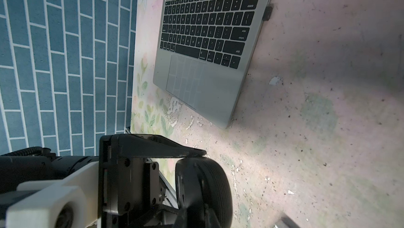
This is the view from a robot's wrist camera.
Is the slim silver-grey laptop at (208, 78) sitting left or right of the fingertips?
right
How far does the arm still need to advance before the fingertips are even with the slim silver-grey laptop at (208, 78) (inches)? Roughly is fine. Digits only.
10
